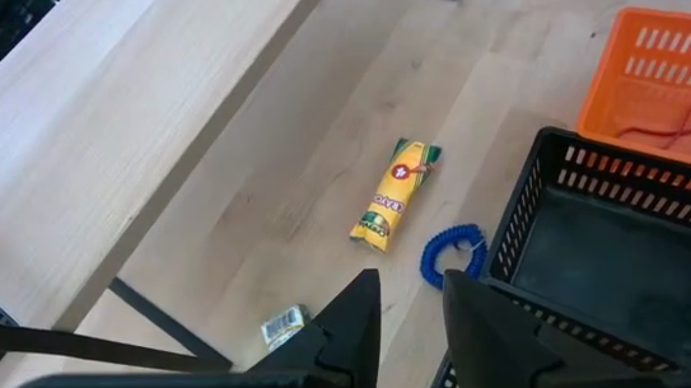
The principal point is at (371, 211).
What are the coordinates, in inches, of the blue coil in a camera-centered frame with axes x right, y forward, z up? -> (2.7, 11.7, -0.6)
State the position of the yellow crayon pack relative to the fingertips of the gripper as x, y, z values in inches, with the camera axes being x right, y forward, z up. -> (1.0, 8.3, 2.5)
